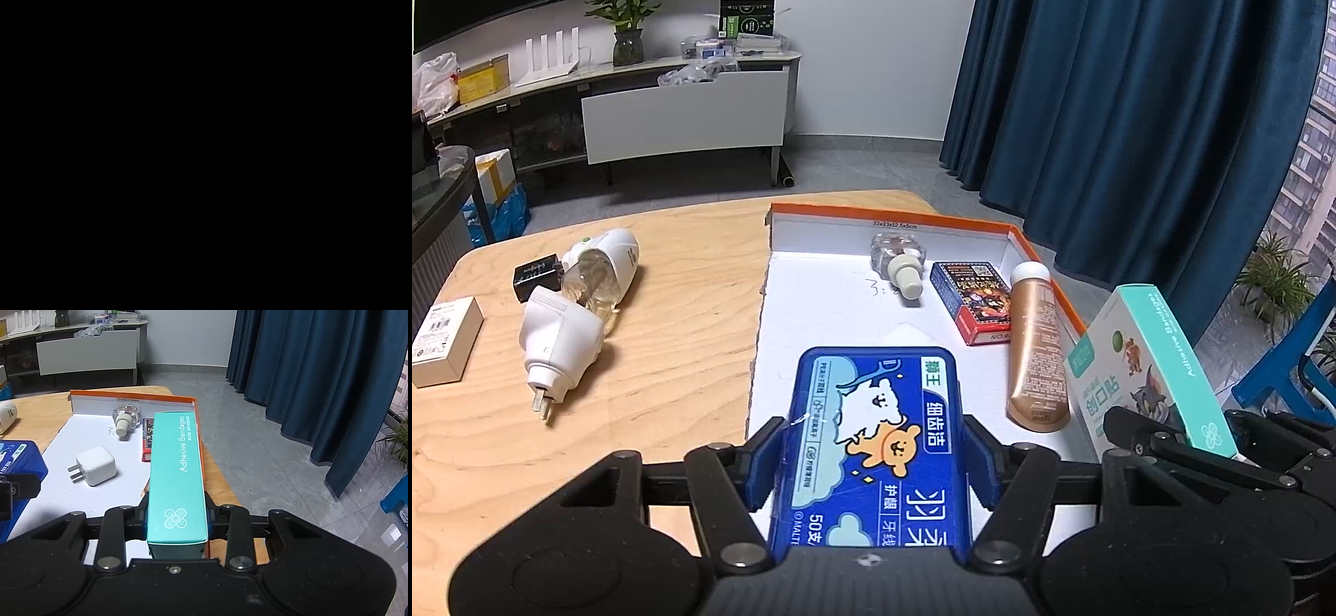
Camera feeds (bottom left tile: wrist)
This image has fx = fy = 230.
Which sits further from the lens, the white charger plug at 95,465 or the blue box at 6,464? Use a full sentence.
Checking the blue box at 6,464 against the white charger plug at 95,465, the farther from the camera turns out to be the white charger plug.
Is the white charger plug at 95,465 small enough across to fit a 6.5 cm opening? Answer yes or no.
Yes
